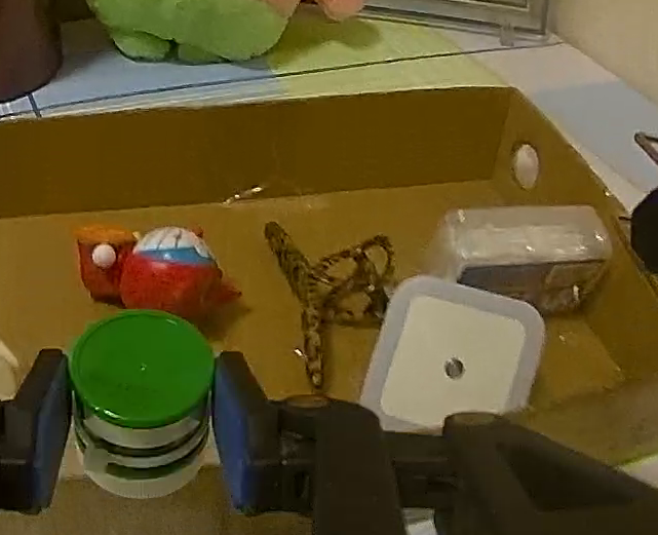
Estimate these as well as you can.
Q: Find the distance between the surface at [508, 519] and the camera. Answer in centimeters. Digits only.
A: 7.8
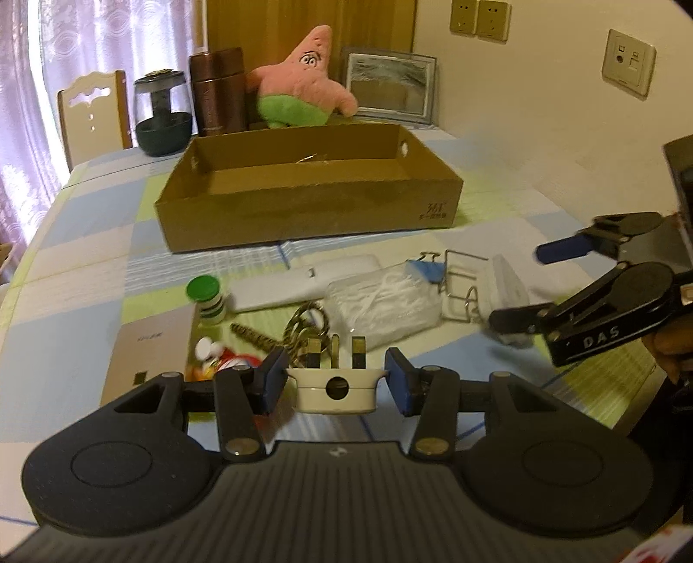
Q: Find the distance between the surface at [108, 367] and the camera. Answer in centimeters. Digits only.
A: 21.4
